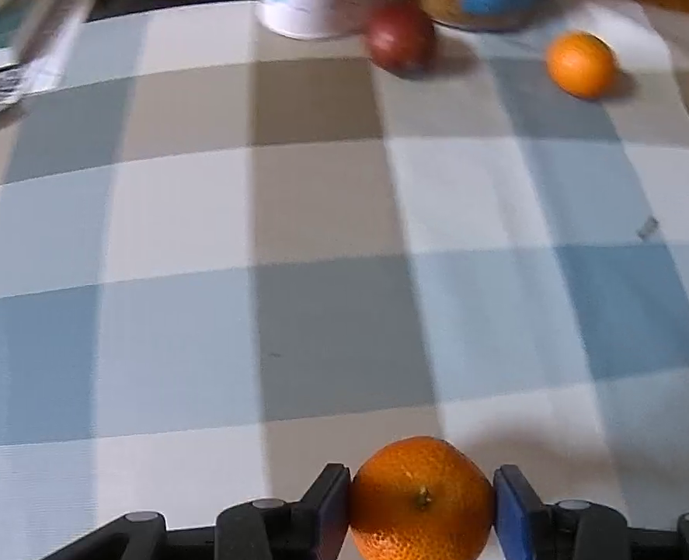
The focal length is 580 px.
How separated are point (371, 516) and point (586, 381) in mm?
118

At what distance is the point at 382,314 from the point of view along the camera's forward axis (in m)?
0.221

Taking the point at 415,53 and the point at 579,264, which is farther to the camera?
the point at 415,53

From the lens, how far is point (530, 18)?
0.324 meters

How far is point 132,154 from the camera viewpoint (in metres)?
0.258

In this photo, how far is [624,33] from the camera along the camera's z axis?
31.5 cm

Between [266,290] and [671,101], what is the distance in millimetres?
267

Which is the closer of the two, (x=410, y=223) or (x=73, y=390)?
(x=73, y=390)

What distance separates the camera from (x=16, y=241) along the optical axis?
23.3cm

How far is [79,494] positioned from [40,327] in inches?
2.77

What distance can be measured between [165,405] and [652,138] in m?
0.278

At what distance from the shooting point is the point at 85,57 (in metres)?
0.296

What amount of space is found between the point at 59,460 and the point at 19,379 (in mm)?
38

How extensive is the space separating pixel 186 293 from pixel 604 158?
8.31 inches

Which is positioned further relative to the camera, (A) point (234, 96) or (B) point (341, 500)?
(A) point (234, 96)

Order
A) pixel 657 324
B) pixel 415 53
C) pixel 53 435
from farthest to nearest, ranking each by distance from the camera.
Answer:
1. pixel 415 53
2. pixel 657 324
3. pixel 53 435

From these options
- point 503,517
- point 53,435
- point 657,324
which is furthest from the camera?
point 657,324

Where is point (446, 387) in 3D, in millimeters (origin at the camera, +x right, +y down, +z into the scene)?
(37, 39, 207)

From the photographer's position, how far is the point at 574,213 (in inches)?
9.90

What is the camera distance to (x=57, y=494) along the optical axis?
0.181m

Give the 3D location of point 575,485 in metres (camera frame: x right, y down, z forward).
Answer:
(0.083, 0.074, 0.189)

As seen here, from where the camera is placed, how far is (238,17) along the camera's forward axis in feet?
1.028

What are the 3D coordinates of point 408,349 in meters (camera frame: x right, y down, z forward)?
(0.024, 0.026, 0.214)
